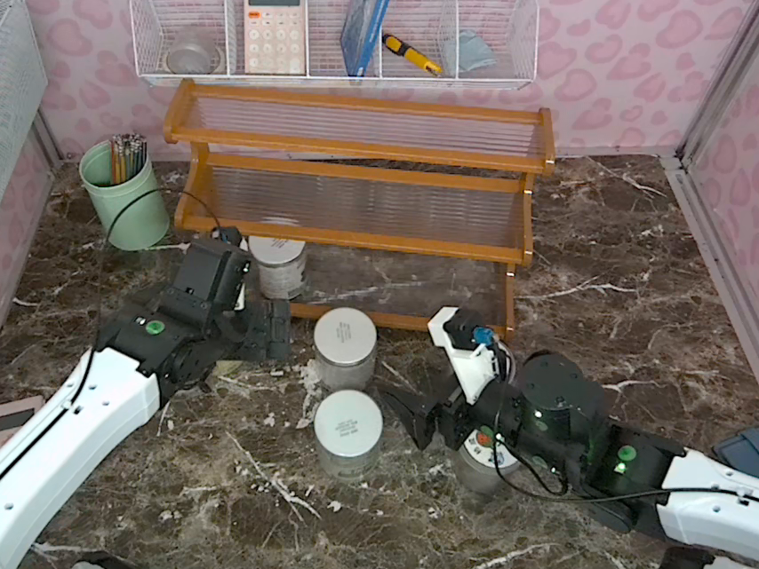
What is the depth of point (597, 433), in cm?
58.5
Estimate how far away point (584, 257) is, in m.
1.088
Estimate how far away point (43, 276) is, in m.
1.073
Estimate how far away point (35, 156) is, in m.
1.224
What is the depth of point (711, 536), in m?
0.532
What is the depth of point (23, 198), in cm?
118.8
